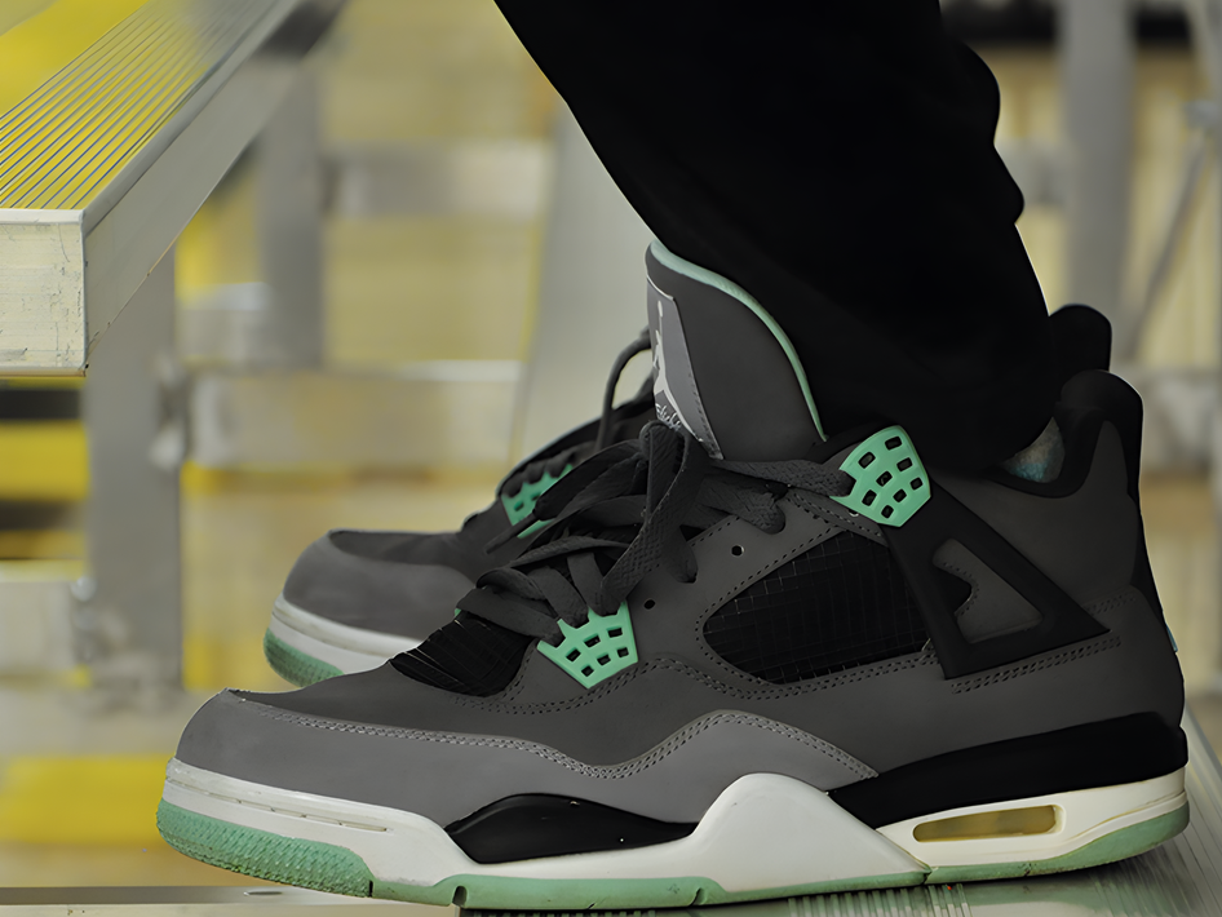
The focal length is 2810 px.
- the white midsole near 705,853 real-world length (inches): 11.7
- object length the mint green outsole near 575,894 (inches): 11.7
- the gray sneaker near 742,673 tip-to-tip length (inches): 11.9
